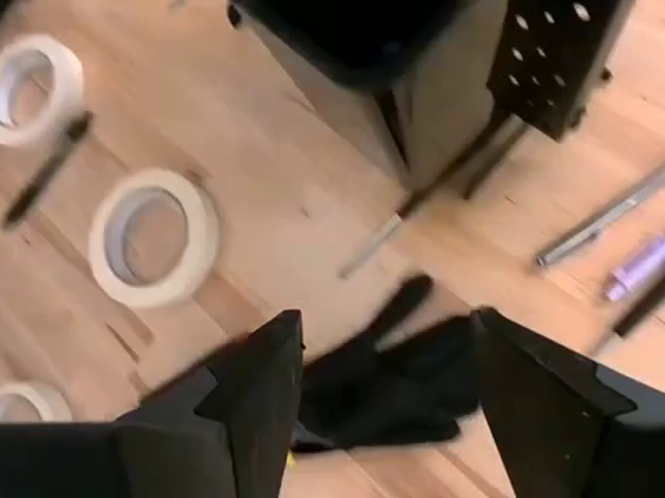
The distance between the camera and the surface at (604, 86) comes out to 11.5 inches.
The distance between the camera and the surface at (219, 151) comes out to 14.9 inches.
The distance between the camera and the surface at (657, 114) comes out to 11.0 inches.
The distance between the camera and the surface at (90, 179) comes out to 16.5 inches.
